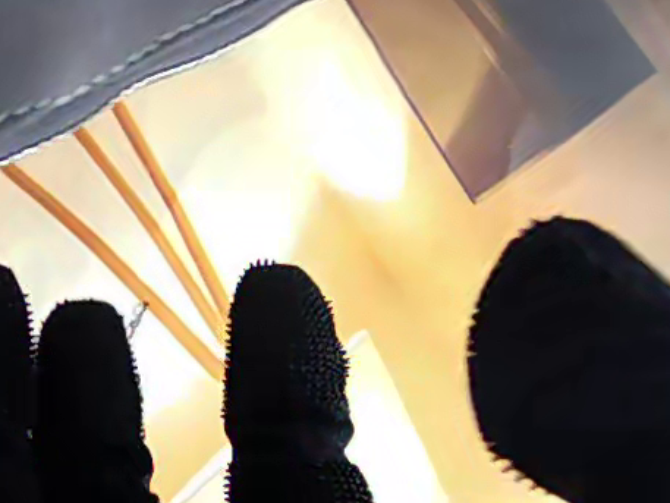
- camera depth of the surface at [119, 226]: 57.7 cm.
- farther-by the surface at [269, 192] vs the surface at [189, 470]: 11.2 cm.
- farther target (the surface at [195, 358], the surface at [653, 5]): The surface at [653, 5].
- the surface at [131, 299]/the surface at [358, 2] closer to camera: The surface at [131, 299].
- point-to-point distance the surface at [195, 358]–the surface at [131, 299]: 6.5 cm.
